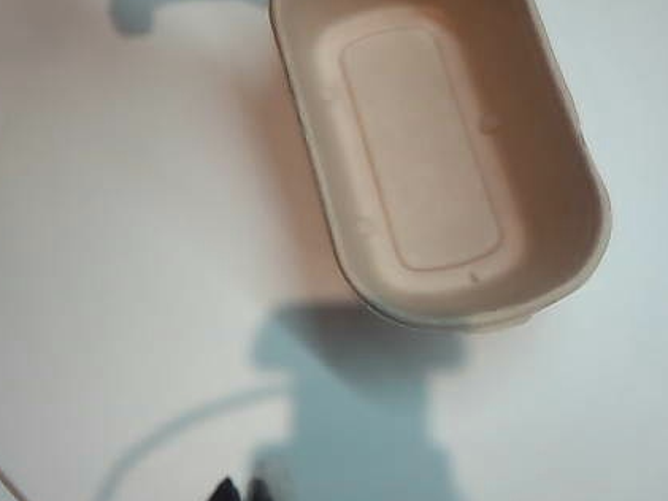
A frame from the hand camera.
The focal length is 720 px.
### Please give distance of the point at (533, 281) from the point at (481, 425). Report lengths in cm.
6.8 cm

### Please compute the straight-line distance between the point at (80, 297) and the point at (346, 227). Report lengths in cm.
12.8 cm

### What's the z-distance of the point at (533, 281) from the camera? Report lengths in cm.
30.8 cm

